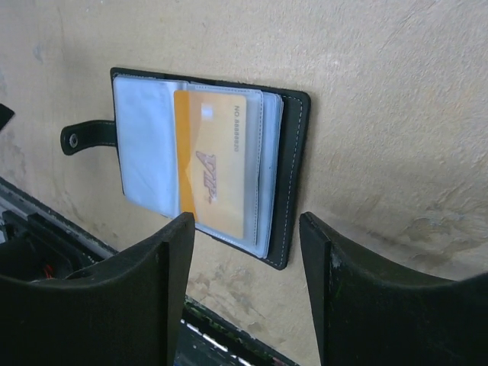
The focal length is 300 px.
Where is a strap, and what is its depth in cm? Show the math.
Pixel: (99, 133)
Endpoints: (85, 122), (90, 147)
Apparent size = √((90 - 85)² + (147 - 122)²) = 25 px
Actual size ≈ 2.0 cm
Distance = focal length · actual size / apparent size = 300 · 2.0 / 25 = 24.0 cm
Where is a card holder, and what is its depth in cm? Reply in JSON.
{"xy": [275, 230], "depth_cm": 17.3}
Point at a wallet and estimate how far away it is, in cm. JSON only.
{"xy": [210, 149], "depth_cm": 17.7}
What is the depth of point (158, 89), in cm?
19.1
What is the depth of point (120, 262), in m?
0.085
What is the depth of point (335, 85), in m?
0.138
